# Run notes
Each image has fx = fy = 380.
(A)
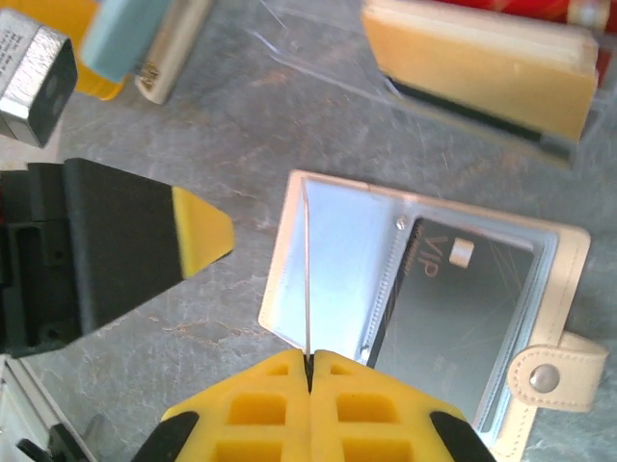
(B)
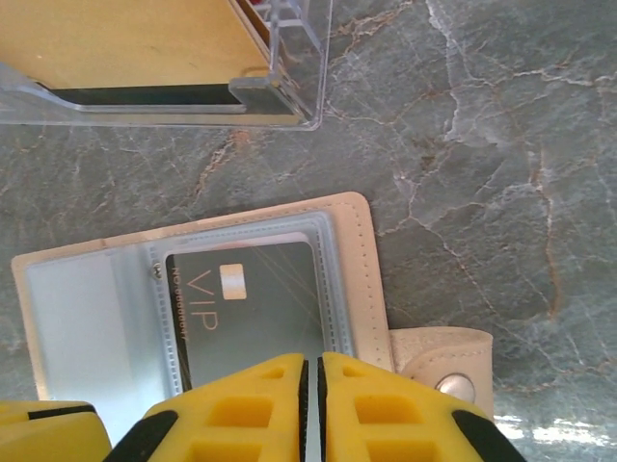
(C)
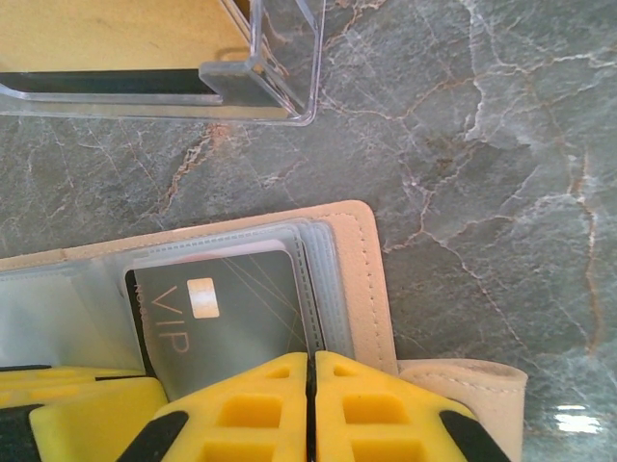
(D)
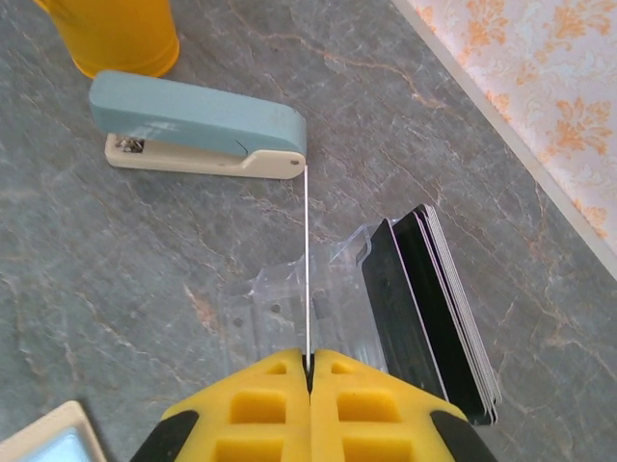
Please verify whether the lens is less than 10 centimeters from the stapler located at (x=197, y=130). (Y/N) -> N.
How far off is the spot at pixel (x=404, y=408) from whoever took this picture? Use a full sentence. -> The range from the camera to the spot at pixel (x=404, y=408) is 6.5 centimeters.
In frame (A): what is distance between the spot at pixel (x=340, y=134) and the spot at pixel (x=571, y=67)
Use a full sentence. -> As the crow flies, the spot at pixel (x=340, y=134) to the spot at pixel (x=571, y=67) is 12.8 centimeters.
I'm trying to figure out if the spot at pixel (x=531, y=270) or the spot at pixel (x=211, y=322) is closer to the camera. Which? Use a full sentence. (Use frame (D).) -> The nearer to the camera, of the spot at pixel (x=531, y=270) and the spot at pixel (x=211, y=322), is the spot at pixel (x=211, y=322).
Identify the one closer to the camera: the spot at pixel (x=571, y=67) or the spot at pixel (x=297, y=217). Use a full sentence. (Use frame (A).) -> The spot at pixel (x=571, y=67) and the spot at pixel (x=297, y=217) differ in depth, and the closer of them is the spot at pixel (x=571, y=67).
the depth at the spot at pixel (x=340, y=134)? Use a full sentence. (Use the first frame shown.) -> The distance from the camera to the spot at pixel (x=340, y=134) is 22.4 centimeters.
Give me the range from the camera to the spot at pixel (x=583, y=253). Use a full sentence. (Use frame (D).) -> Measured from the camera, the spot at pixel (x=583, y=253) is 31.7 centimeters away.
